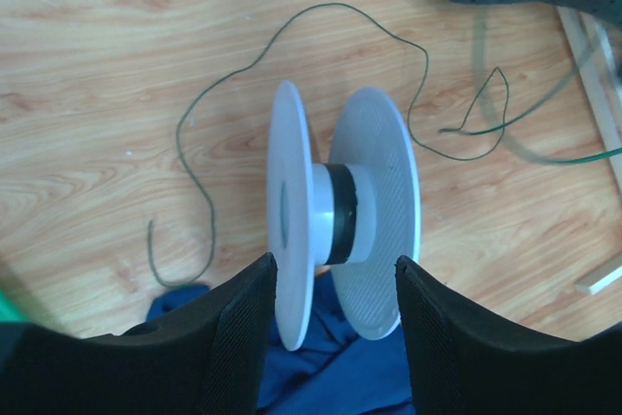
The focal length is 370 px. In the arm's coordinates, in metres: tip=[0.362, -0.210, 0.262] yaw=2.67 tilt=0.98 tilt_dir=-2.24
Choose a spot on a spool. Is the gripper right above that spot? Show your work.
Spool: at (343, 207)
Spot straight below the gripper: (305, 252)
Offset right in the picture ~ 0.037 m
Offset up in the picture ~ 0.030 m
Picture right, in the arm's axes = (cos(yaw), sin(yaw)) = (cos(2.67), sin(2.67)) = (-0.891, 0.454)
Picture up, in the arm's axes = (-sin(yaw), cos(yaw)) = (-0.454, -0.891)
Move = offset right * picture right + offset up * picture up = 0.037 * (-0.891, 0.454) + 0.030 * (-0.454, -0.891) = (-0.047, -0.010) m
Target = tip + move = (0.362, -0.210) + (-0.047, -0.010) = (0.315, -0.220) m
Distance to move = sqrt((-0.047)**2 + (-0.010)**2) = 0.048 m
Lined up (within 0.02 m)? 0.048 >= 0.02, so no
